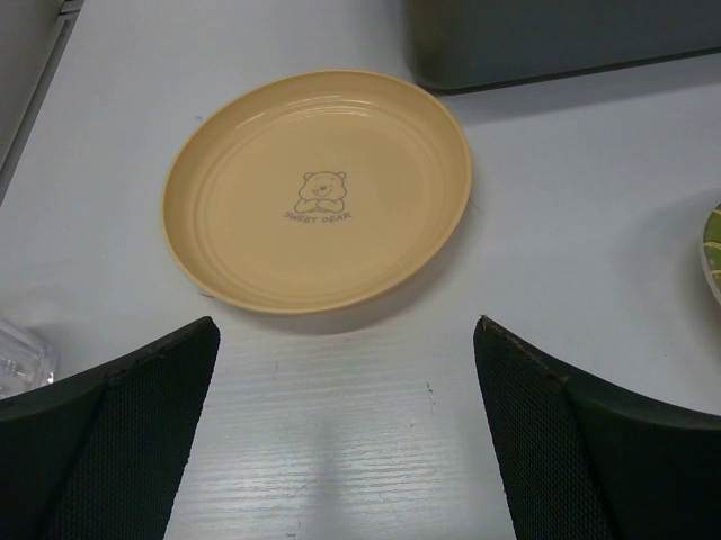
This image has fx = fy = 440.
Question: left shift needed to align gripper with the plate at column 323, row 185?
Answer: yes

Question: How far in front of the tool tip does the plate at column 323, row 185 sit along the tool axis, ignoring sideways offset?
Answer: 155 millimeters

